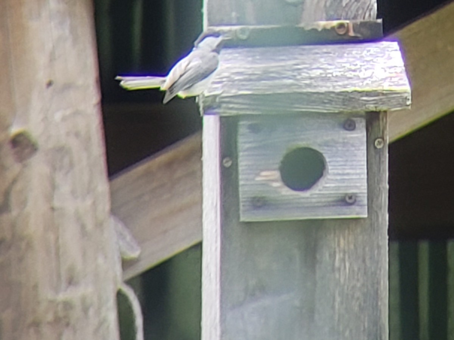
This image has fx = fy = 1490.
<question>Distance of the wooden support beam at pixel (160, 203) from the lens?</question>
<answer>128.0 centimetres</answer>
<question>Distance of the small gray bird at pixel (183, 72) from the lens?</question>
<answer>107.7 centimetres</answer>
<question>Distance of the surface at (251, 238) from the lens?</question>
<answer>96.0 centimetres</answer>
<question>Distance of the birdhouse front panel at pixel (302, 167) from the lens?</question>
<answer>100.8 centimetres</answer>
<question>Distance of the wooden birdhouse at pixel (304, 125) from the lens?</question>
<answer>94.2 centimetres</answer>
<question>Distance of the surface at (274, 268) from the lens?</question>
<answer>96.4 centimetres</answer>
